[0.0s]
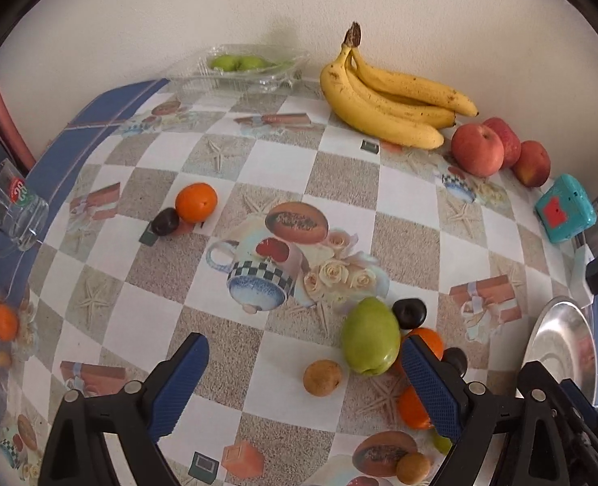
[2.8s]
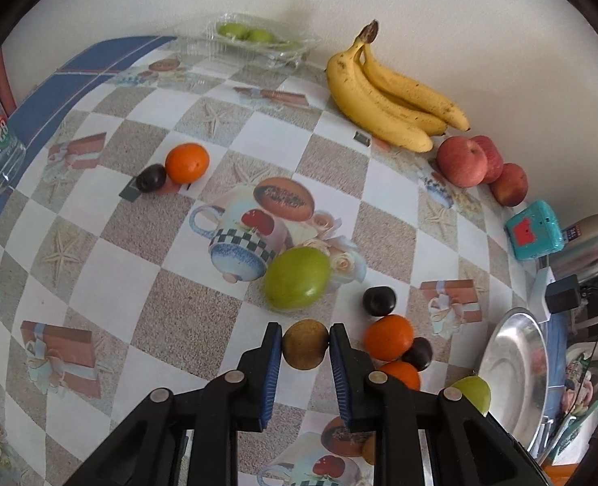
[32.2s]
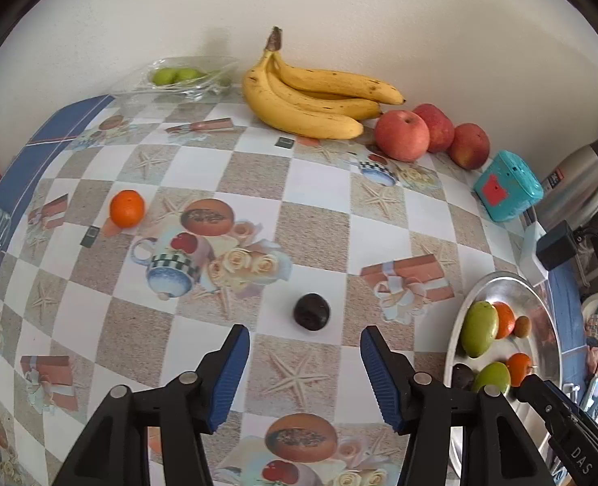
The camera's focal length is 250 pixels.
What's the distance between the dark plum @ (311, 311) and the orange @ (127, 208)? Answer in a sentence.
A string stretched from the dark plum @ (311, 311) to the orange @ (127, 208) would measure 0.186 meters.
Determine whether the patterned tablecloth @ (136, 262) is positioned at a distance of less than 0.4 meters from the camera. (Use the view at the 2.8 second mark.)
Yep.
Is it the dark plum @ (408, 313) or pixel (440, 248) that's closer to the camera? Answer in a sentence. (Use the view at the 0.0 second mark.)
When the dark plum @ (408, 313) and pixel (440, 248) are compared by distance to the camera, the closer is the dark plum @ (408, 313).
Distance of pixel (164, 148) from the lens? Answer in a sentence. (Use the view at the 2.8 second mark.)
The distance between the lens and pixel (164, 148) is 0.200 meters.
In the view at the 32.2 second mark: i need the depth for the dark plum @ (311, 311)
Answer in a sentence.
The dark plum @ (311, 311) is at a depth of 0.170 meters.
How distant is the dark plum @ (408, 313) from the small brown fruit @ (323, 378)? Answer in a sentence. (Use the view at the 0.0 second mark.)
distance from the small brown fruit @ (323, 378) to the dark plum @ (408, 313) is roughly 0.073 meters
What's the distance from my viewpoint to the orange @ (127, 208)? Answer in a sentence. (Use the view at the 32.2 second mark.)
Measured from the camera, the orange @ (127, 208) is 0.187 meters away.
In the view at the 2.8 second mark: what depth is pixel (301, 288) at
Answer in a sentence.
From the look of it, pixel (301, 288) is 0.149 meters from the camera.
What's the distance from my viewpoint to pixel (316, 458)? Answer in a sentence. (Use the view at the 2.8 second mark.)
Relative to the camera, pixel (316, 458) sits at a depth of 0.131 meters.
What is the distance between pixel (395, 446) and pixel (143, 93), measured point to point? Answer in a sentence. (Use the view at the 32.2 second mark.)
The distance separating pixel (395, 446) and pixel (143, 93) is roughly 0.493 meters.
